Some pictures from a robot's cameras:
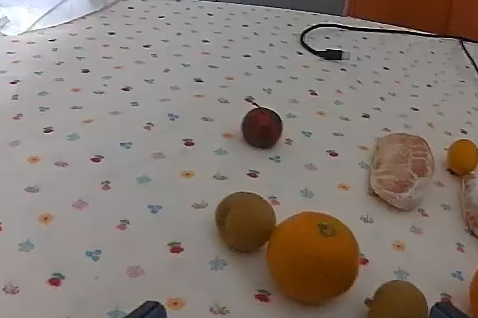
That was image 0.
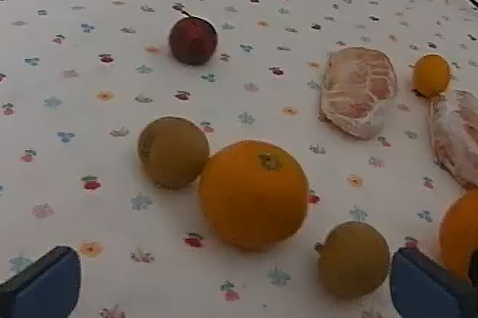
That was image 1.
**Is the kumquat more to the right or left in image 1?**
right

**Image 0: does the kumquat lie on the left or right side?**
right

